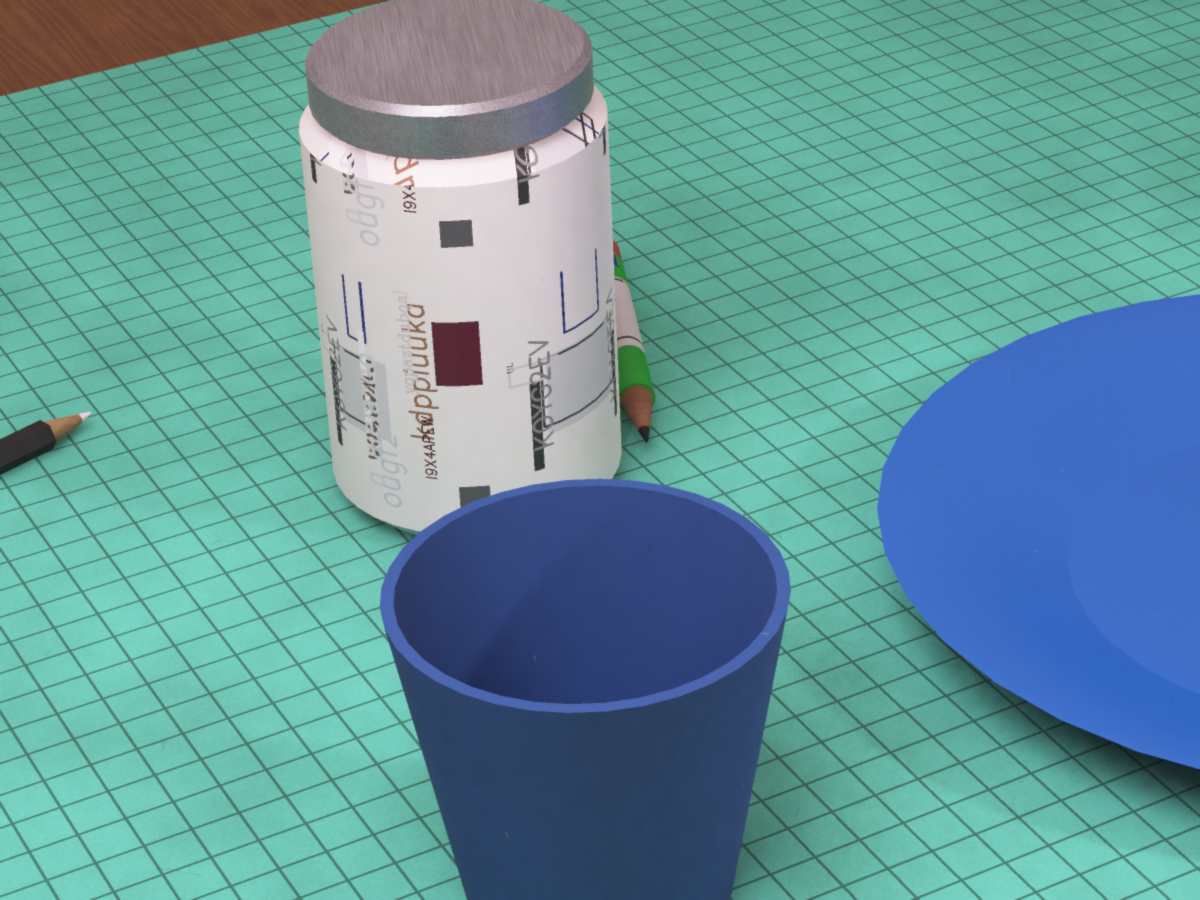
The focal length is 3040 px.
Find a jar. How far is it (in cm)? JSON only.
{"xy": [461, 253], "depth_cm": 77.6}
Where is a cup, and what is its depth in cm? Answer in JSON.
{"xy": [585, 635], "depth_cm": 71.5}
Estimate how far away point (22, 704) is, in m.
0.774
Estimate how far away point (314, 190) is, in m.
0.791
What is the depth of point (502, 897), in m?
0.676
